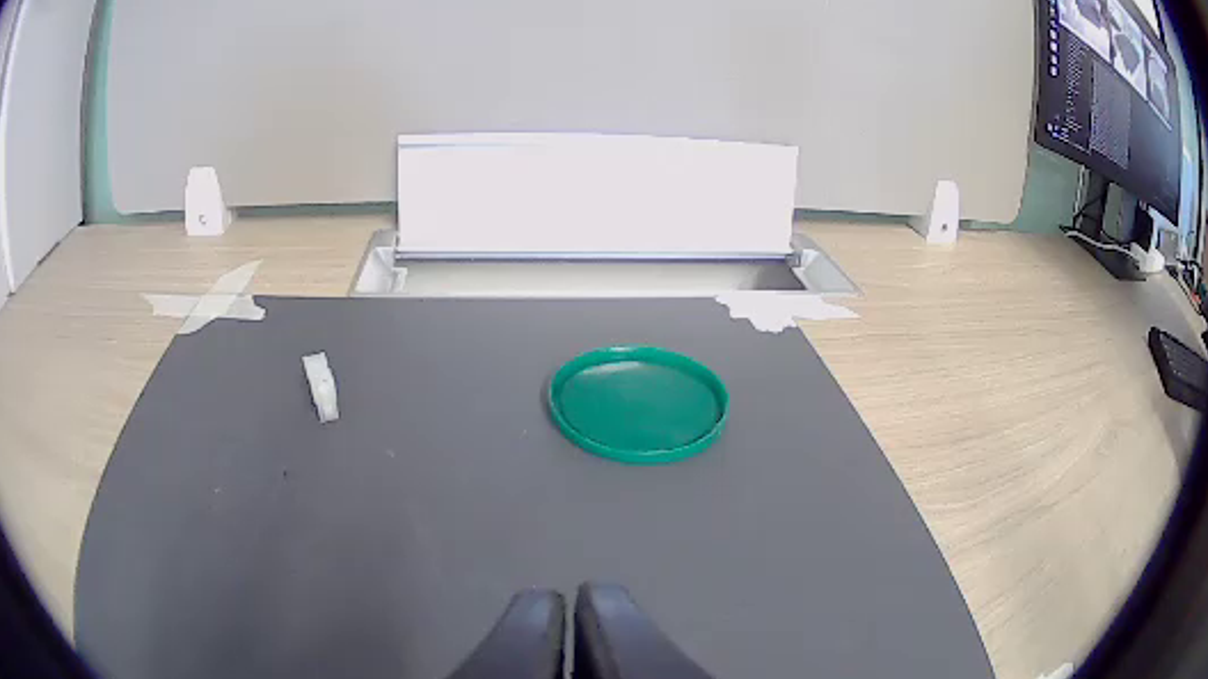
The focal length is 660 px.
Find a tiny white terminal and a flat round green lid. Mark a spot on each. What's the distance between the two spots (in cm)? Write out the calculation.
Tiny white terminal: pixel (321, 385), depth: about 26.9 cm
Flat round green lid: pixel (639, 403), depth: about 30.7 cm
Gap across the image: about 14.7 cm
Depth gap = 30.7 - 26.9 = 3.8 cm
Straight-line distance = sqrt(gap across the image^2 + depth gap^2) = sqrt(14.7^2 + 3.8^2) = 15.2 cm
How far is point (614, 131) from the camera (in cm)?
48.4
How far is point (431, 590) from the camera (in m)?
0.194
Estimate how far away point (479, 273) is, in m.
0.485
